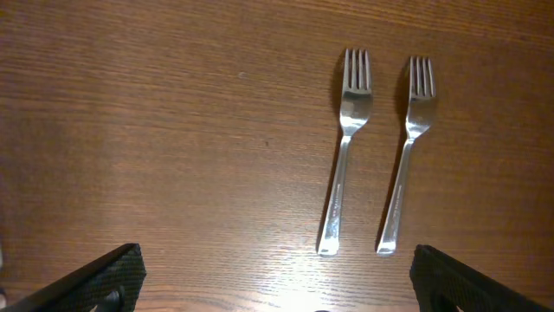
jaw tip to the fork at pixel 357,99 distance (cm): 16.6
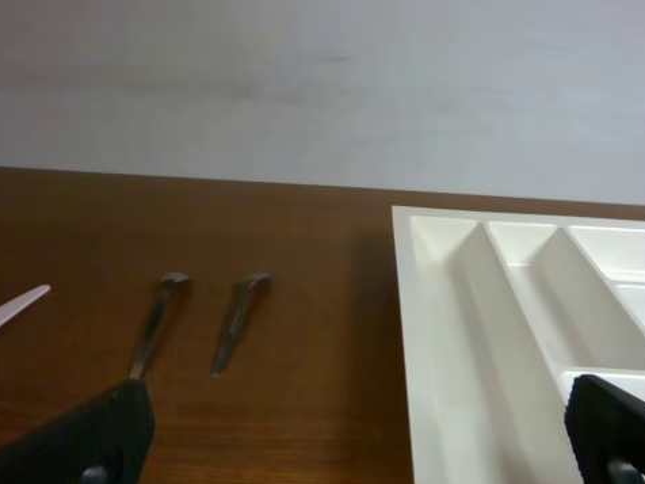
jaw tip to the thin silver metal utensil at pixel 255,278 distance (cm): 34.0
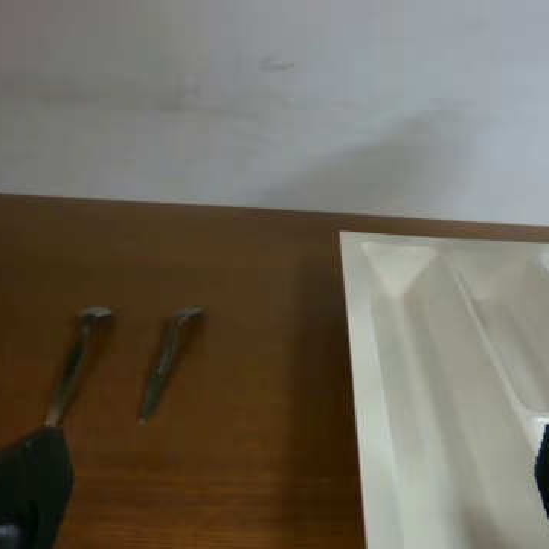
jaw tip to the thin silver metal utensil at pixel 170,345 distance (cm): 30.9
